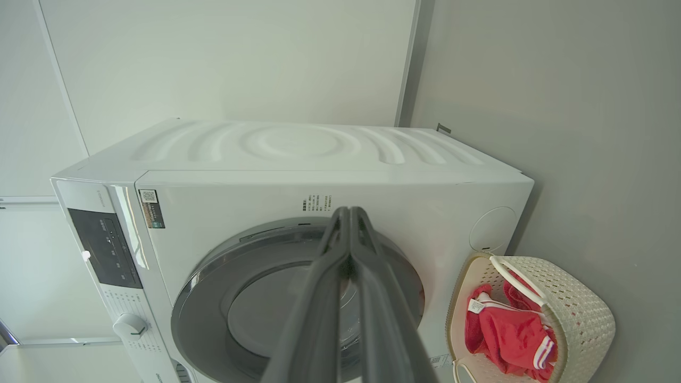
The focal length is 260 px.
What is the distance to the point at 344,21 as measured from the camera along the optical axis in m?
0.770

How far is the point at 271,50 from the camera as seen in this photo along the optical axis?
0.780 metres

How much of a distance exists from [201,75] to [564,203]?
3.046ft

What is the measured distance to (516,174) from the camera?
1.474 feet

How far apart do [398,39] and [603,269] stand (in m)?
0.776

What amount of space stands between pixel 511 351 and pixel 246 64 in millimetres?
935

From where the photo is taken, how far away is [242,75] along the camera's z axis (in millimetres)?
794

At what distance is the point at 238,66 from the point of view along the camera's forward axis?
77.9 centimetres

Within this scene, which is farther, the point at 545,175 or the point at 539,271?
the point at 545,175

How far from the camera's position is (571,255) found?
0.414 metres

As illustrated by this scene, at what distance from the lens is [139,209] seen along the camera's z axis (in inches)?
12.64

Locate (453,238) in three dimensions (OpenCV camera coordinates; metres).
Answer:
(0.206, 0.084, 0.470)

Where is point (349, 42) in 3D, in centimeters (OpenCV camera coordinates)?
(3.4, -46.1, 80.1)

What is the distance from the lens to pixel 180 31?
70.6 centimetres

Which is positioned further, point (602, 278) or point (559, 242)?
point (559, 242)

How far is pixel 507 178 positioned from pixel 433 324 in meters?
0.379

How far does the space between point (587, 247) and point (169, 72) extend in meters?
1.040

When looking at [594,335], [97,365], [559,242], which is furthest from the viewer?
[97,365]

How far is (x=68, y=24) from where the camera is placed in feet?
2.175

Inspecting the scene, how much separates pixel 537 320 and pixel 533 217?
0.581 ft

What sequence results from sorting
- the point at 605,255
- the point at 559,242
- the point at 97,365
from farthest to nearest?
the point at 97,365
the point at 559,242
the point at 605,255

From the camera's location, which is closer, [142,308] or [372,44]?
[142,308]

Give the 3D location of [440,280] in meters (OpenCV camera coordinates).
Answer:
(0.206, 0.179, 0.526)
